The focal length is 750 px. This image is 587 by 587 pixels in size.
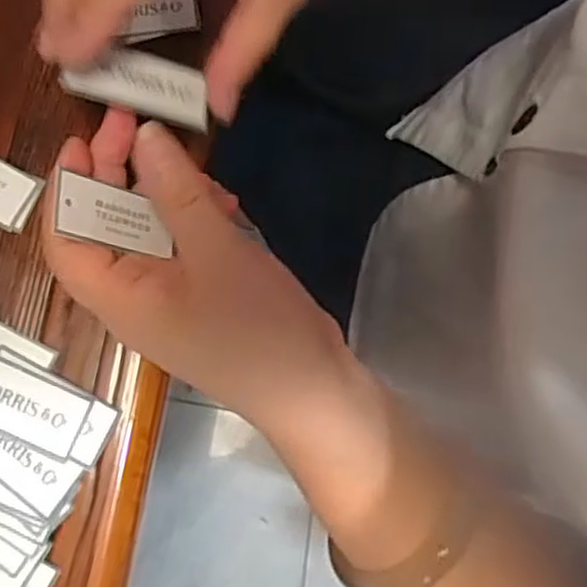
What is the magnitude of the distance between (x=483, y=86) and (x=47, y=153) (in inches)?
9.41

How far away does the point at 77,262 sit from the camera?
259 millimetres

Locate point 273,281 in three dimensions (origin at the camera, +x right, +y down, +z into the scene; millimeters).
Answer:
(-8, -5, 258)

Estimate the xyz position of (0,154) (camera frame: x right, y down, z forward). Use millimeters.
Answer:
(-133, -63, 321)

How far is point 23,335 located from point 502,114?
0.828 feet

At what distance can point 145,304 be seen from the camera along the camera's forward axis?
25.4 cm

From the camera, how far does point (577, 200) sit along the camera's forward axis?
0.245 m

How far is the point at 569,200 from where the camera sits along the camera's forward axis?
24.7 cm

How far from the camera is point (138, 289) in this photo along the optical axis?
0.840ft

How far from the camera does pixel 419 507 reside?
0.922 ft

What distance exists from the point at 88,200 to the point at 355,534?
15.0 cm

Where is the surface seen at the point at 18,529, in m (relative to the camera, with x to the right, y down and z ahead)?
(-0.105, 0.088, 0.292)

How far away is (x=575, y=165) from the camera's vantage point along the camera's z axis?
0.809ft

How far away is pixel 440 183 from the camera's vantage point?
40.0 centimetres

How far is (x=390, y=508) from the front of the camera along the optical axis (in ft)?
0.908
